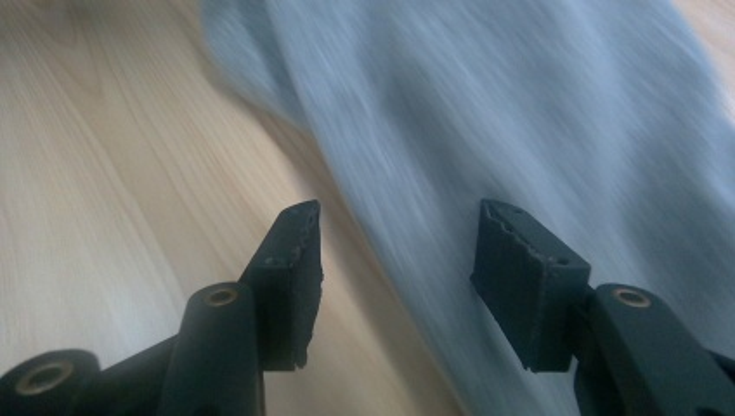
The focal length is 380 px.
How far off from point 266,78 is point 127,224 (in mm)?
91

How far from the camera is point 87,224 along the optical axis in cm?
16.7

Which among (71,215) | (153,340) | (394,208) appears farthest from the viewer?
(71,215)

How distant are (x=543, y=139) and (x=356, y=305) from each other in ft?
0.30

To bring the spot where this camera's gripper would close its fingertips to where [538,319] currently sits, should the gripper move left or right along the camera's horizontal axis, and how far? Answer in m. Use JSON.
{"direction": "right", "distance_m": 0.025}

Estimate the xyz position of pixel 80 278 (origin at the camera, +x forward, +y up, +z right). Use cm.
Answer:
(15.8, -3.0, -12.1)

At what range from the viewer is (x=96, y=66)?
19.8 cm

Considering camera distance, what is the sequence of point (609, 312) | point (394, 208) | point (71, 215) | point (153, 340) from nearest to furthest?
point (609, 312), point (394, 208), point (153, 340), point (71, 215)

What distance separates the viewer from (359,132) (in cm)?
13.3

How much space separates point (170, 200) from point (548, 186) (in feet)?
0.51

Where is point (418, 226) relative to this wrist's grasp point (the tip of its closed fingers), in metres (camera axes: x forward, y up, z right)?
(0.003, 0.001, 0.007)

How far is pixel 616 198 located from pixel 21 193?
0.25m

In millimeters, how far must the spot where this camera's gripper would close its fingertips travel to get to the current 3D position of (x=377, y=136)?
37

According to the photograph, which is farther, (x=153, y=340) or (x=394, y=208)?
(x=153, y=340)

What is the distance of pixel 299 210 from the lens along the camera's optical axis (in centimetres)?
9.8

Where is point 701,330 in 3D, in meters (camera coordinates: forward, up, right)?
(0.111, -0.036, 0.099)

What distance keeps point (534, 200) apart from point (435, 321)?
49mm

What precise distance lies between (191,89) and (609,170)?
189 mm

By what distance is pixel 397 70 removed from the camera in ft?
0.43

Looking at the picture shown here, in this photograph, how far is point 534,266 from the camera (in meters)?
0.07

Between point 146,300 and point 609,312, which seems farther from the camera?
point 146,300

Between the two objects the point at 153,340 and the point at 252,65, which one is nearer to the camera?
the point at 153,340

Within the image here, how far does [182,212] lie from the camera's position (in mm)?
166

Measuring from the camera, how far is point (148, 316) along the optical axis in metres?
0.15

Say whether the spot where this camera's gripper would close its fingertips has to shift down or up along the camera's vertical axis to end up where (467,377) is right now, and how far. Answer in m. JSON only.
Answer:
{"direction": "down", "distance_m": 0.040}

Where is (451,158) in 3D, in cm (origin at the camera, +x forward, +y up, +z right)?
(12.0, 1.6, 2.7)

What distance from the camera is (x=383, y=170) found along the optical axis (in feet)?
0.41
